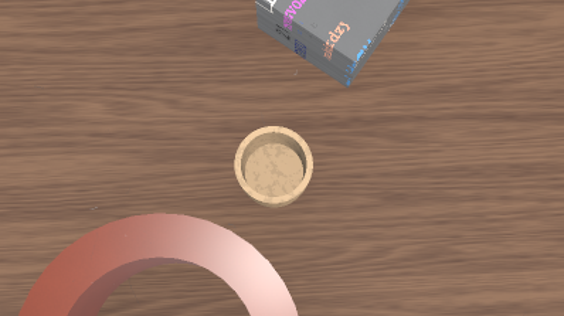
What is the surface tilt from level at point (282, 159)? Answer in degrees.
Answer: 0
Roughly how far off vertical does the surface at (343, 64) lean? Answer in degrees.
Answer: 0
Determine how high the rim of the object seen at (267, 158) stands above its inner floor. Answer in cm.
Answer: 2.0
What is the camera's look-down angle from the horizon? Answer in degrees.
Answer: 79
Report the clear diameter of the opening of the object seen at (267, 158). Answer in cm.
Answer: 2.8
